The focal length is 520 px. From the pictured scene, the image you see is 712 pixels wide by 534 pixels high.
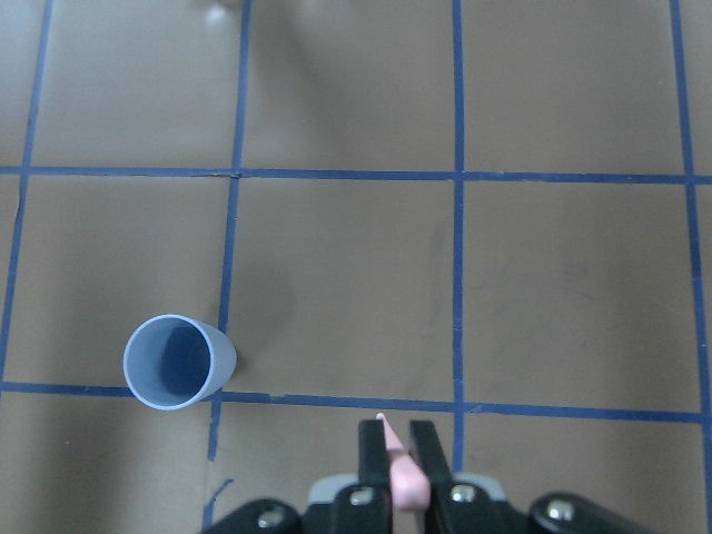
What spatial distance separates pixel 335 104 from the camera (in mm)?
570

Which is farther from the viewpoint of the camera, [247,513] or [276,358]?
[276,358]

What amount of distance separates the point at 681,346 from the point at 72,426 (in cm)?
62.4

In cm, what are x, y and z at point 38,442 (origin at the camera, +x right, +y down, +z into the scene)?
(-33.6, 18.4, 54.0)

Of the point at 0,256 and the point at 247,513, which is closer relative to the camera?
the point at 247,513

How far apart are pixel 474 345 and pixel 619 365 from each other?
141mm

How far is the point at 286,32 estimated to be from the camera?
587 mm

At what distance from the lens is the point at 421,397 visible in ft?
1.699

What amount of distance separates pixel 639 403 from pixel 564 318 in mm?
106

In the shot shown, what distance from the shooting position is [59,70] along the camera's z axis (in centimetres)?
60.0

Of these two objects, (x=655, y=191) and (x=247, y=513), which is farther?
(x=655, y=191)

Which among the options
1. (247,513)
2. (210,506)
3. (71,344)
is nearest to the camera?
(247,513)

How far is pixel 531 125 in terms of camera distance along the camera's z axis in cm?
55.1

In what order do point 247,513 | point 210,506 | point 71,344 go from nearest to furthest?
point 247,513, point 210,506, point 71,344

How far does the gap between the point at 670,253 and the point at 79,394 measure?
2.057 ft

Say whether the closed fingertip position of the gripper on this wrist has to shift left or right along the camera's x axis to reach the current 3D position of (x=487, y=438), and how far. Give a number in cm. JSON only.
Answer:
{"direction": "right", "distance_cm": 11.5}

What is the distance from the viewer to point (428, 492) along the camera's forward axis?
121 millimetres

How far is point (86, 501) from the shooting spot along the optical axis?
0.527 metres

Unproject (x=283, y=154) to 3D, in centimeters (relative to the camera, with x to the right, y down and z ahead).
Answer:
(-8.2, -12.4, 56.6)

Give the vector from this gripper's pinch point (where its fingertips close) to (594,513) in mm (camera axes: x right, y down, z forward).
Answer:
(36, -7, -55)

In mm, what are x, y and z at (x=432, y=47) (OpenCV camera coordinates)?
(82, -243, 572)

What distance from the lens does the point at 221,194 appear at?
1.851 feet

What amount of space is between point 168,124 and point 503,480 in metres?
0.516

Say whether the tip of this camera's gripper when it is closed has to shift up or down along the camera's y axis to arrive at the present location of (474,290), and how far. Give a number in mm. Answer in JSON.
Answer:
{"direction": "up", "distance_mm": 33}

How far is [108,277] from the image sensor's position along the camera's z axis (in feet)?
1.838

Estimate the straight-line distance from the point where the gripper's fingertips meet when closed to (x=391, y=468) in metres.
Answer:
0.030

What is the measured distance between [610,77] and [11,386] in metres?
0.721
